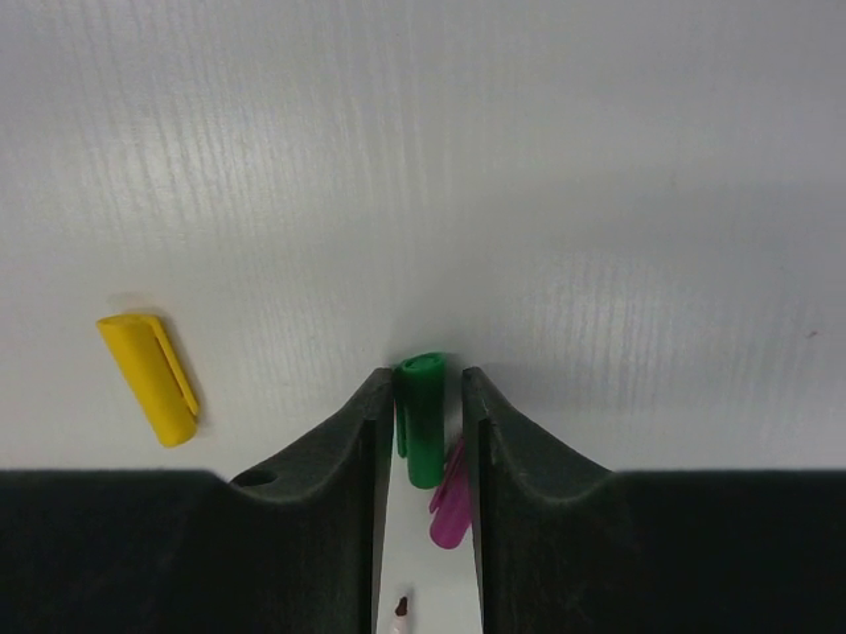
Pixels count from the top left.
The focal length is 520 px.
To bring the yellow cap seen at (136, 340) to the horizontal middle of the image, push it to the right.
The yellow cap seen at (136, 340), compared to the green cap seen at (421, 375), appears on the left side in the image.
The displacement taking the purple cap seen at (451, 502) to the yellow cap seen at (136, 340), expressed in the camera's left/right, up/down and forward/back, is 8.7 cm to the left, 5.0 cm up and 1.7 cm back.
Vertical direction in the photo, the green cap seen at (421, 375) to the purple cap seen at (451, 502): down.
